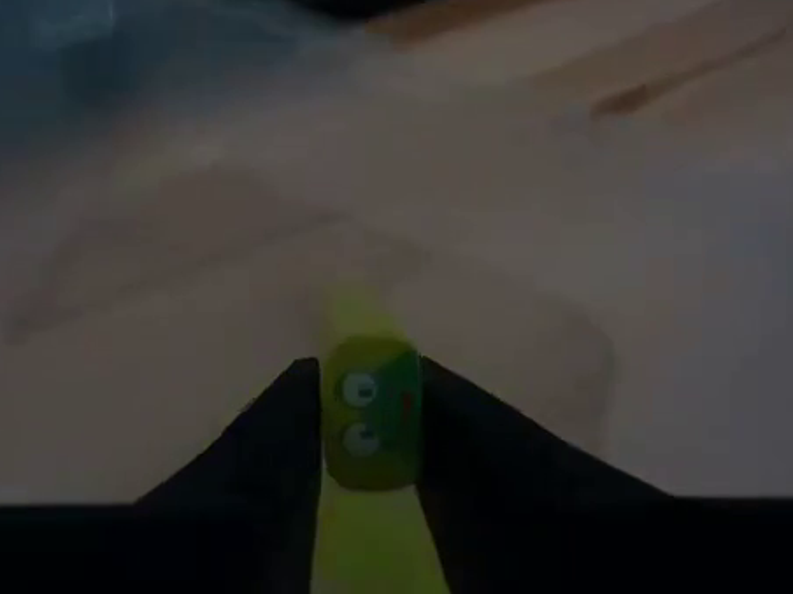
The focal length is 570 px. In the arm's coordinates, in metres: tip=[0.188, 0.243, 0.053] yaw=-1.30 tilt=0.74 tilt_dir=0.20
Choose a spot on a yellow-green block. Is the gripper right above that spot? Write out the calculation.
Yellow-green block: at (372, 423)
Where the gripper would land: (365, 382)
Gap right in the picture: about -0.003 m
Gap up in the picture: about -0.012 m
Picture right, in the arm's axes = (cos(yaw), sin(yaw)) = (cos(-1.30), sin(-1.30)) = (0.267, -0.964)
Picture up, in the arm's axes = (-sin(yaw), cos(yaw)) = (0.964, 0.267)
Move = gap right * picture right + gap up * picture up = -0.003 * (0.267, -0.964) + (-0.012) * (0.964, 0.267) = (-0.012, 0.000) m
Target = tip + move = (0.188, 0.243) + (-0.012, 0.000) = (0.176, 0.243) m
Length of the move = sqrt((-0.012)^2 + 0.000^2) = 0.012 m
Lined up (within 0.02 m)? 0.012 < 0.02, so yes
